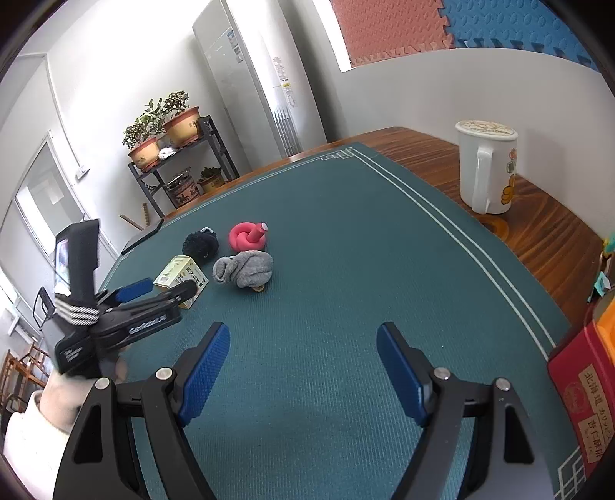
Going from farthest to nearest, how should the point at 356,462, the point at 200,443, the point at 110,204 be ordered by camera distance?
the point at 110,204
the point at 200,443
the point at 356,462

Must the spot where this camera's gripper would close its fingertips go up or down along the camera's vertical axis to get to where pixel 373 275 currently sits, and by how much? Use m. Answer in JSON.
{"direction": "up", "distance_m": 0.025}

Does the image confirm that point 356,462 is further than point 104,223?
No

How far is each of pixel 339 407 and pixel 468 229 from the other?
0.725 feet

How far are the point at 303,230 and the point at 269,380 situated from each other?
0.20 m

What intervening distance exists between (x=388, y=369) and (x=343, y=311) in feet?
0.35

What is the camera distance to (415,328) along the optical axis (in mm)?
162

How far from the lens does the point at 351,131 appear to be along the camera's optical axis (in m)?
1.04

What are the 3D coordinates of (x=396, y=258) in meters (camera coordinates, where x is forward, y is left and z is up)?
(0.221, -0.093, 0.004)

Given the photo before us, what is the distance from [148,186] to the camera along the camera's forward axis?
4.426 feet

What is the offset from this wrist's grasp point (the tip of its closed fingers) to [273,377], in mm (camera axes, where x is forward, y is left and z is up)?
(42, 24, -55)

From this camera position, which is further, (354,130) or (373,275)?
(354,130)

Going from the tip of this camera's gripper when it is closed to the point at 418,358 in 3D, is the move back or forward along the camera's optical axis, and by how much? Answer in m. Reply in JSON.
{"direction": "back", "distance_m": 0.051}

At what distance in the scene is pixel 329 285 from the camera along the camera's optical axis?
0.740 ft

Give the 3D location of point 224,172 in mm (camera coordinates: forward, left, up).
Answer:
(1346, 483, 564)

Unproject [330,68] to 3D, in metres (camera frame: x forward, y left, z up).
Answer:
(0.854, -0.140, 0.946)

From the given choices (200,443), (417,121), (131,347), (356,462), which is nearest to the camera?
(356,462)

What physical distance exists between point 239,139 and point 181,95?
0.55 metres

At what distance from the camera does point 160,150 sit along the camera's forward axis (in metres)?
1.21

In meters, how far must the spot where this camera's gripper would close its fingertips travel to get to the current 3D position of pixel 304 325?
0.07

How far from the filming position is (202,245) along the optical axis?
1.019 ft

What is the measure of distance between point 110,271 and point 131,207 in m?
1.51

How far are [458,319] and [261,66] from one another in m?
1.25

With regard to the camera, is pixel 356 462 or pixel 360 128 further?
pixel 360 128

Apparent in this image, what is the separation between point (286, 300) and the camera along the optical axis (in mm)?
230

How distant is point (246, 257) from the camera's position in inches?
9.26

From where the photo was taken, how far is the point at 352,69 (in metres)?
0.68
